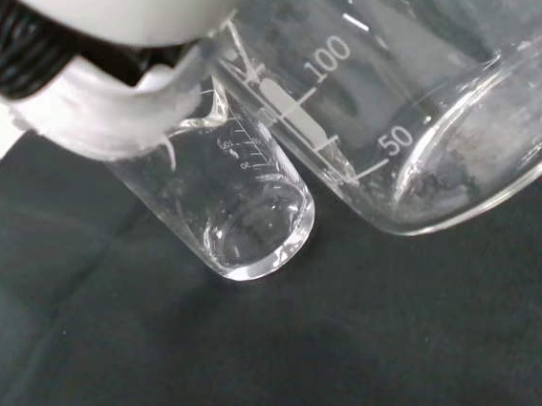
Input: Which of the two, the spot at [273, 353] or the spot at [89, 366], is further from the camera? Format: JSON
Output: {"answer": "spot at [89, 366]"}
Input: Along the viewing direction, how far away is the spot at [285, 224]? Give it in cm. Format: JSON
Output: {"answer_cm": 28.2}
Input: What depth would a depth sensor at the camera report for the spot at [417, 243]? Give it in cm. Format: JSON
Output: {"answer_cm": 25.1}
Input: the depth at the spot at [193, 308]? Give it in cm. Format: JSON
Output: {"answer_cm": 29.0}
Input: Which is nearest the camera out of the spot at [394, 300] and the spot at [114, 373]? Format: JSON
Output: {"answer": "spot at [394, 300]"}
